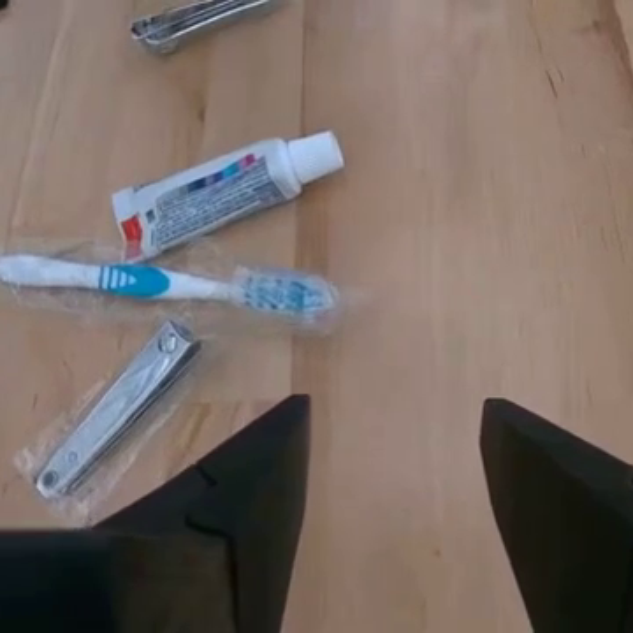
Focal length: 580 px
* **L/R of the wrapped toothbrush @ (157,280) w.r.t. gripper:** left
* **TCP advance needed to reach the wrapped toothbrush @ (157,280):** 12.1 centimeters
